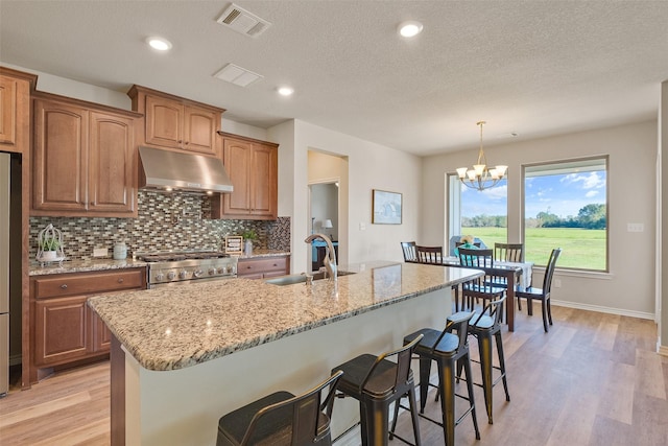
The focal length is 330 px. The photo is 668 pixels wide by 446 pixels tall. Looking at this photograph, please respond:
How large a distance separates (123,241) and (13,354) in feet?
4.00

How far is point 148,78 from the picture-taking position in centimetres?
300

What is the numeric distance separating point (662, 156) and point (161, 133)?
16.2 feet

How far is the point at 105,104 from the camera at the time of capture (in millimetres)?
3197

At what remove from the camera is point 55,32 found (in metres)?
2.29

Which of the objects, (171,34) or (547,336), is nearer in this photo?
(171,34)

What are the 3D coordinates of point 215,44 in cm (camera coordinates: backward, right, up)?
(-243, -88, 132)

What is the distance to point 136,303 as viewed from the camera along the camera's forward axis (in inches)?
56.3

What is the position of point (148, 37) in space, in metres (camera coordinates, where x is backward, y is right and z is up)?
(-2.33, -1.31, 1.32)

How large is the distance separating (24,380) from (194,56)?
2770mm

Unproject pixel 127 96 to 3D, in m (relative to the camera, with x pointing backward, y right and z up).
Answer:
(-3.37, -2.12, 1.30)

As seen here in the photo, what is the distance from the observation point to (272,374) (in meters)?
1.43

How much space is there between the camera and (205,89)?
3246 mm

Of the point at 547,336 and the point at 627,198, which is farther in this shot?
the point at 627,198

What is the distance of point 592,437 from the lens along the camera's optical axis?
1944mm

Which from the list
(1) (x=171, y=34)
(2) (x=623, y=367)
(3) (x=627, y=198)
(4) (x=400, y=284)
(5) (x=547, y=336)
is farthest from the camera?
(3) (x=627, y=198)

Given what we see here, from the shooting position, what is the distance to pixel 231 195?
3943 millimetres

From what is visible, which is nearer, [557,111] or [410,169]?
[557,111]

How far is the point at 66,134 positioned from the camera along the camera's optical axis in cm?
282

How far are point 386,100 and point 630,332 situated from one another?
3.82m

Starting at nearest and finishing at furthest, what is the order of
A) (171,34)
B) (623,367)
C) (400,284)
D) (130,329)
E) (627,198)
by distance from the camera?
(130,329) → (400,284) → (171,34) → (623,367) → (627,198)

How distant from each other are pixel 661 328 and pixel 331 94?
3927 millimetres

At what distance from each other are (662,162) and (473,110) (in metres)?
1.82
